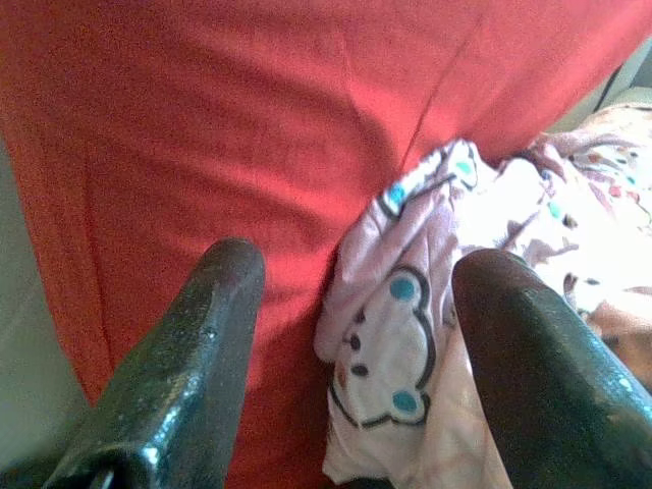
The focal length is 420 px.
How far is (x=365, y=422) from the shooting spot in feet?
1.56

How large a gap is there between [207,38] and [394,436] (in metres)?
0.44

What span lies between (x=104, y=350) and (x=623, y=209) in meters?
0.75

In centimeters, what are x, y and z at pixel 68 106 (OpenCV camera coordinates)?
(-11.0, -6.0, 17.5)

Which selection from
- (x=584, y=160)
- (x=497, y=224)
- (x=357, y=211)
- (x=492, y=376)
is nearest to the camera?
(x=492, y=376)

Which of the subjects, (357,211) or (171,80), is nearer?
(171,80)

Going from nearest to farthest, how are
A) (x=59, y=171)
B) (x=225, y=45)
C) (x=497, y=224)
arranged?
(x=225, y=45) → (x=59, y=171) → (x=497, y=224)

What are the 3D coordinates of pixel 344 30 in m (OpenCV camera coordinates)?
(0.010, -0.106, 0.201)

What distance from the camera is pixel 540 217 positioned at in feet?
1.61

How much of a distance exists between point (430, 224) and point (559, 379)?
1.342ft

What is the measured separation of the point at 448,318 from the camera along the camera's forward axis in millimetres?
441

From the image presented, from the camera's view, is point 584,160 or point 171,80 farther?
point 584,160

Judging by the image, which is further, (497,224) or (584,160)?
(584,160)

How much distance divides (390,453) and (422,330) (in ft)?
0.52

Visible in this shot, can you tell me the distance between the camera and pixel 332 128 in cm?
24.7

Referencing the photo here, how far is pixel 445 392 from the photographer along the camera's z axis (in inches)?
16.34

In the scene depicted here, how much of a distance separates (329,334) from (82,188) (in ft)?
1.18

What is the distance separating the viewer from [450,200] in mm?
469

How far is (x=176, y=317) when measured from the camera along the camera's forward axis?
0.223 ft

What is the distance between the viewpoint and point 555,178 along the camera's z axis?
633 mm

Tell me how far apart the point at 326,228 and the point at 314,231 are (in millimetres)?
20

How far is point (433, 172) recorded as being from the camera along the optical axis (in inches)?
19.16

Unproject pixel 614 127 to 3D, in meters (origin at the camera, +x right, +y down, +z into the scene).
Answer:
(0.659, -0.268, 0.915)
